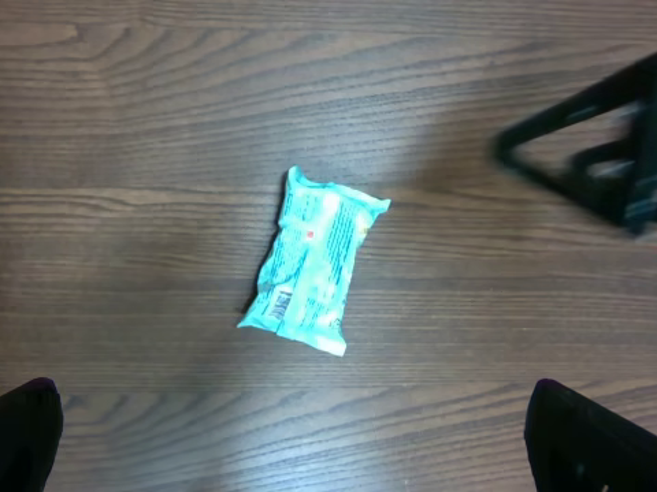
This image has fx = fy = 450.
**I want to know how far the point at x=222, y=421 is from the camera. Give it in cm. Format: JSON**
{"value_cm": 35.1}

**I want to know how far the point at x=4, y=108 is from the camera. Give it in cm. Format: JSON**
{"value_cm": 31.2}

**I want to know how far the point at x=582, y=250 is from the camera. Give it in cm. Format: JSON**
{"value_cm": 39.3}

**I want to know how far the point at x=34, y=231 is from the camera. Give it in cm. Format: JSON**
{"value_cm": 32.0}

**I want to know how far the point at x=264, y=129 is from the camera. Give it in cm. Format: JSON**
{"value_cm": 34.4}

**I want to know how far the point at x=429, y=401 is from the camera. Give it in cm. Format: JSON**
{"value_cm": 37.8}

